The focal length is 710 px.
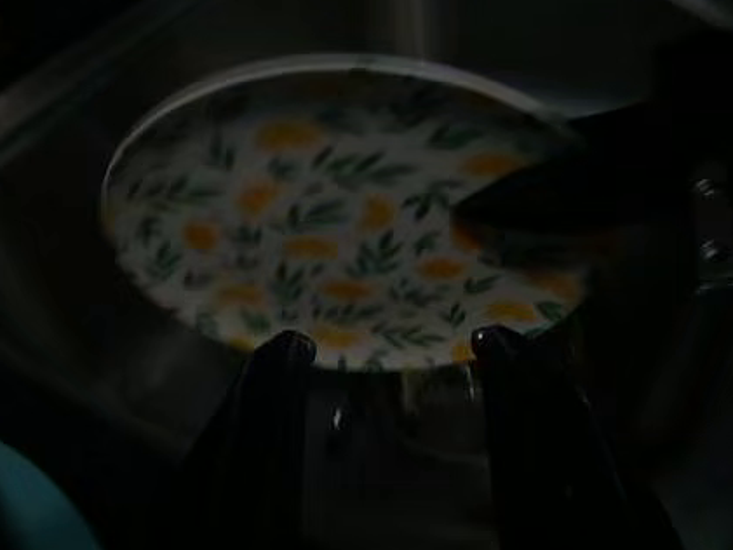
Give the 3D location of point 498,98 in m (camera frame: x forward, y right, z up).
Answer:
(0.219, 0.041, 0.054)

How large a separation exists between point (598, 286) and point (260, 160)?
0.485 ft

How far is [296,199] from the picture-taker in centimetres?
27.2

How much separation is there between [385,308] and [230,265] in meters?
0.06

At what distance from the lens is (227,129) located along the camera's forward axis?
25.8 centimetres

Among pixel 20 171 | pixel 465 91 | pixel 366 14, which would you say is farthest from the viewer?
pixel 366 14

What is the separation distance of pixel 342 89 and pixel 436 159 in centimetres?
4.2

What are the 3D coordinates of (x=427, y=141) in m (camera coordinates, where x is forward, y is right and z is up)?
(0.248, 0.021, 0.046)

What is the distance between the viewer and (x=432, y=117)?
0.24 m

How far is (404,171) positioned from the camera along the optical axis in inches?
10.29

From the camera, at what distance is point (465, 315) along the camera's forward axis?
0.917 feet

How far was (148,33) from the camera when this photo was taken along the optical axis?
1.228ft

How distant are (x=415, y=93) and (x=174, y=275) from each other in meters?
0.11

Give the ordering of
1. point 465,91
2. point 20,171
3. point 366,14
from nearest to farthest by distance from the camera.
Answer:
point 465,91
point 20,171
point 366,14

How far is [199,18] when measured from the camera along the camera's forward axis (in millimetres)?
396

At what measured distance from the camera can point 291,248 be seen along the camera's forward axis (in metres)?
0.27

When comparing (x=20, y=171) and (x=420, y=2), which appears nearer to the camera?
(x=20, y=171)

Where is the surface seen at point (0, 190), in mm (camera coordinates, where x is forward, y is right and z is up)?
(328, -173, 40)

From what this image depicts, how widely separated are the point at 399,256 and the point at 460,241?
2.4 cm

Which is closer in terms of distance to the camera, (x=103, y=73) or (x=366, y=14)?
(x=103, y=73)

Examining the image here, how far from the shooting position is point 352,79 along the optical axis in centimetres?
23.3

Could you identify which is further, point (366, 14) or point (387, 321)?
point (366, 14)
